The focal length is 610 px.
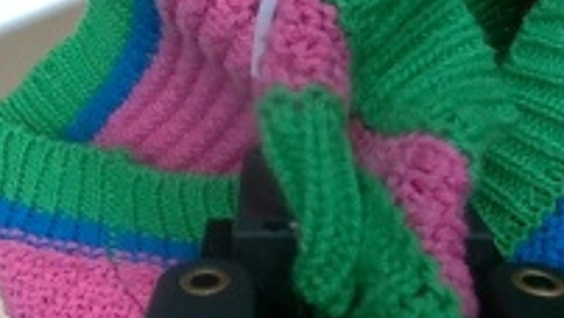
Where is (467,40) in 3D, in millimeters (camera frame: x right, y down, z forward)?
(28, -18, 92)

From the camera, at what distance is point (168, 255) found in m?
0.12

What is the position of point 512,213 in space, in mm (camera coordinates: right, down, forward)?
(36, 8, 94)

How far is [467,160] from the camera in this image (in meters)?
0.09

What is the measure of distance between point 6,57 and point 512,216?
168mm

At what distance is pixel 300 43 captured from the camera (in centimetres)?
8.3

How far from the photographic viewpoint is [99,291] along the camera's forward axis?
11.7cm

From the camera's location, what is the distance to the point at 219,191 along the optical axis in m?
0.12

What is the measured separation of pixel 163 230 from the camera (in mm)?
117

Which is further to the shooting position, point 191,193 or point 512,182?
point 191,193

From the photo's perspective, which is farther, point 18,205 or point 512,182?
point 18,205

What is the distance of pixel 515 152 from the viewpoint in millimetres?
94

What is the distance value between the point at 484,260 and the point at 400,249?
0.01 metres

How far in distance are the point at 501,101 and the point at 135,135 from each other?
0.226ft

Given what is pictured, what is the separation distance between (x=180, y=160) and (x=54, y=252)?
0.03 meters

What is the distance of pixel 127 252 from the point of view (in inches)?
4.62

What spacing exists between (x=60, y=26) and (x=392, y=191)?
0.484 ft

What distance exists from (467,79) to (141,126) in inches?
2.48

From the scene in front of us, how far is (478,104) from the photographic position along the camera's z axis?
0.294ft

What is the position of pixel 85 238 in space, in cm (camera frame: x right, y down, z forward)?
(-3.9, 1.6, 11.9)
